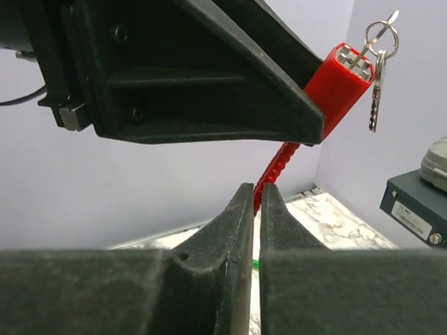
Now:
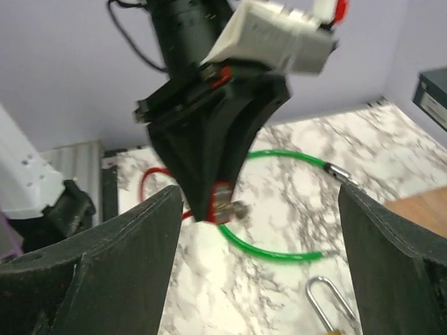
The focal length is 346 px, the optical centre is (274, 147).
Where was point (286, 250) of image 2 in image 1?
out of view
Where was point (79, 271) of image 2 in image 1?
on the gripper
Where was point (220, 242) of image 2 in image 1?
out of view
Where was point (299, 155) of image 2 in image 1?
hidden
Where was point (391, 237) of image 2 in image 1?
on the gripper
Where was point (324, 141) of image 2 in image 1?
hidden
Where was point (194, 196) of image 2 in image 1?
out of view
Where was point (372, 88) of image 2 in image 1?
[304, 177]
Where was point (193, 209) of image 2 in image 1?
out of view
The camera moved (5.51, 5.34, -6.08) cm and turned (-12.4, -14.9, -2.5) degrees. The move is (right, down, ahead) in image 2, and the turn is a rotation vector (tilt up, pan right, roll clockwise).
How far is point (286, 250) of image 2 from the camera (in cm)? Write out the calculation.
Match in image 1: out of view, so can't triangulate
Depth ~ 57.4 cm
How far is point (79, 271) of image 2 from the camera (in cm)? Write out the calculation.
Match in image 1: it moves with the camera, so can't triangulate
Depth ~ 7.1 cm
